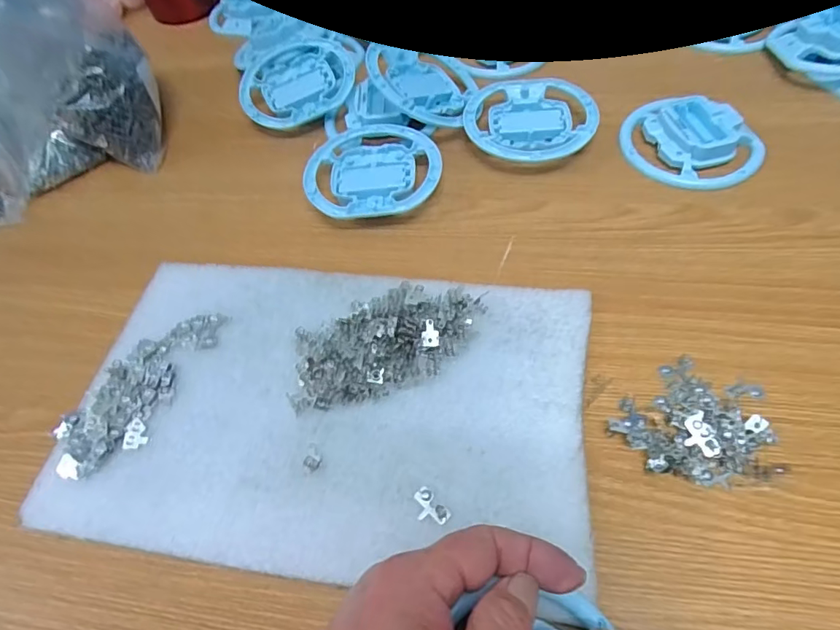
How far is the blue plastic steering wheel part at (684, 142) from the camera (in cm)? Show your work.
Edge pixels: (618, 142), (764, 143)
Real size ≈ 11.2 cm
Size in the image = √((764 − 618)² + (143 − 142)²) = 146 px
Focal length ≈ 510 px
Depth = focal length × real size ÷ size in the image = 510 × 11.2 ÷ 146 = 39.1 cm
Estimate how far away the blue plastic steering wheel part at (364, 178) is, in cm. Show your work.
Edge pixels: (302, 178), (443, 165)
Real size ≈ 11.2 cm
Size in the image = √((443 − 302)² + (178 − 165)²) = 142 px
Depth = focal length × real size ÷ size in the image = 510 × 11.2 ÷ 142 = 40.2 cm
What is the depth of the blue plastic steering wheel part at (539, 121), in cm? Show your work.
Edge pixels: (462, 120), (600, 120)
Real size ≈ 11.3 cm
Size in the image = 600 − 462 = 138 px
Depth = focal length × real size ÷ size in the image = 510 × 11.3 ÷ 138 = 41.8 cm
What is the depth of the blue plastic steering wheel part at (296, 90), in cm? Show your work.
Edge pixels: (239, 84), (354, 84)
Real size ≈ 10.4 cm
Size in the image = 354 − 239 = 115 px
Depth = focal length × real size ÷ size in the image = 510 × 10.4 ÷ 115 = 46.1 cm
